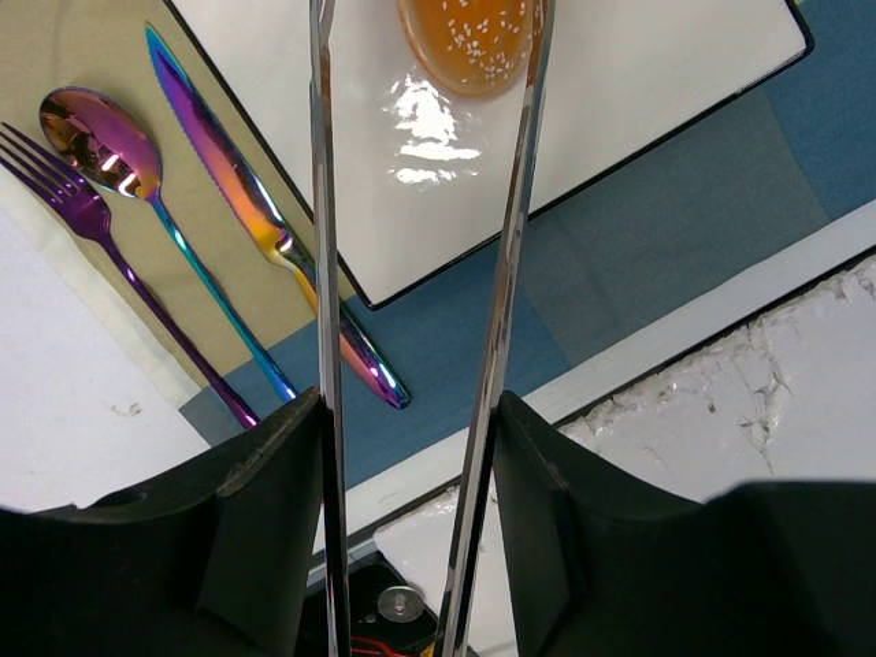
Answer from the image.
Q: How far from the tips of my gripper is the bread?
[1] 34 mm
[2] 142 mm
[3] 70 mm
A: [2] 142 mm
